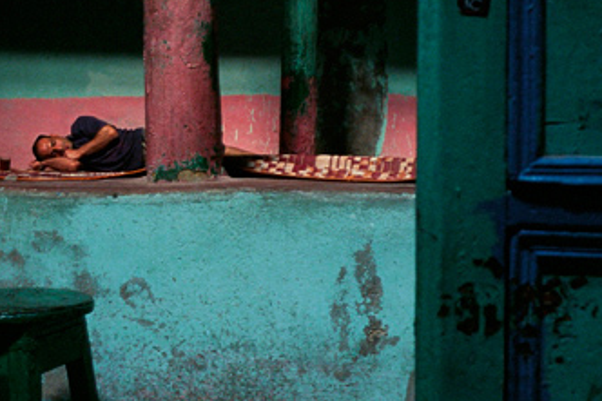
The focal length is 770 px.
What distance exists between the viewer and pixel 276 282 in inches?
102

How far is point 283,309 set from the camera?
259 centimetres

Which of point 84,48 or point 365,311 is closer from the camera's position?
point 365,311

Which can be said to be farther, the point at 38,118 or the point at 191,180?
the point at 38,118

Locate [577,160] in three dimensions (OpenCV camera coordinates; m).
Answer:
(0.35, -0.05, 1.00)

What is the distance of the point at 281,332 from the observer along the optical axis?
260 centimetres

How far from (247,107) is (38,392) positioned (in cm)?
415

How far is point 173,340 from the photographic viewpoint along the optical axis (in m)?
2.68

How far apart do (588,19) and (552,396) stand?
496 mm

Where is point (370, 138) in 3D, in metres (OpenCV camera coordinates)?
(0.54, -0.49, 6.03)

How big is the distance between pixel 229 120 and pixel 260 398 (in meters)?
3.73

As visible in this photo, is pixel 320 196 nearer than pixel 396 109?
Yes

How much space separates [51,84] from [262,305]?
445cm

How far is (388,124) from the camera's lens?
20.0ft

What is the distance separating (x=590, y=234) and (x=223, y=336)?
1.80 meters

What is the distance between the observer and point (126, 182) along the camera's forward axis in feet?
10.2

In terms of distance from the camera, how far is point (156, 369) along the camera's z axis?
106 inches

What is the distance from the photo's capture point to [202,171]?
3028 mm

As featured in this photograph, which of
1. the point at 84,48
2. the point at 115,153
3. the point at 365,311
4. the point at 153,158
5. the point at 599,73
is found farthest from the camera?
the point at 84,48

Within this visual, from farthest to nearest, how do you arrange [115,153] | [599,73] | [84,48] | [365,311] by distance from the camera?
1. [84,48]
2. [115,153]
3. [365,311]
4. [599,73]

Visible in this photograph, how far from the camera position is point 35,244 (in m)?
2.76

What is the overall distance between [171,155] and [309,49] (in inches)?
98.6

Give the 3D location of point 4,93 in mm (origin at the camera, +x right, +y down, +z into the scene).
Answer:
(-2556, -920, 6411)
